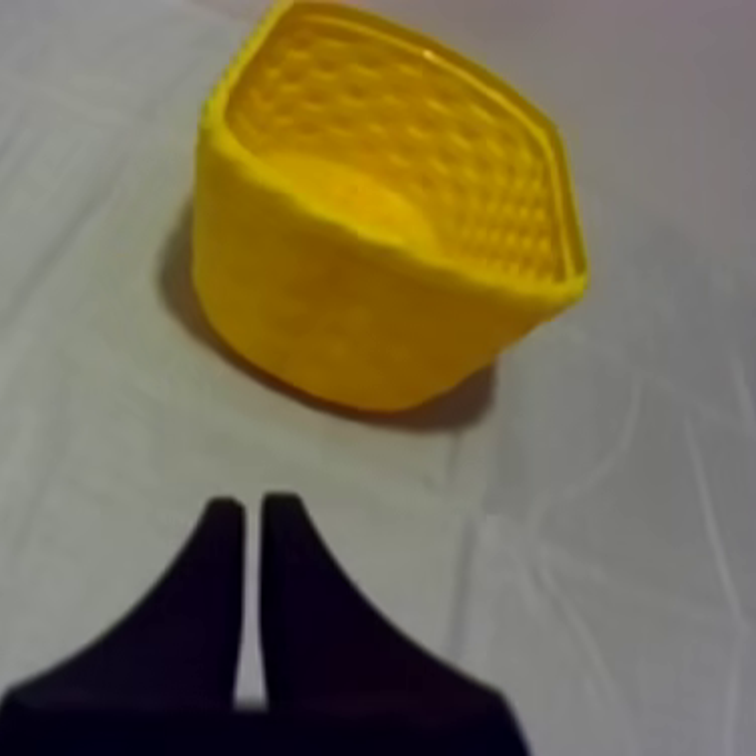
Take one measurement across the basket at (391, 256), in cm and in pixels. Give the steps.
Physical size ≈ 15.8 cm
Edges: (203, 122), (547, 319)
Size in pixels = √((547 − 203)² + (319 − 122)²) = 396 px
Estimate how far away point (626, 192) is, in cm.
62.3
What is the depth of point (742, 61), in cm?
52.7
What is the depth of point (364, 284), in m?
0.298
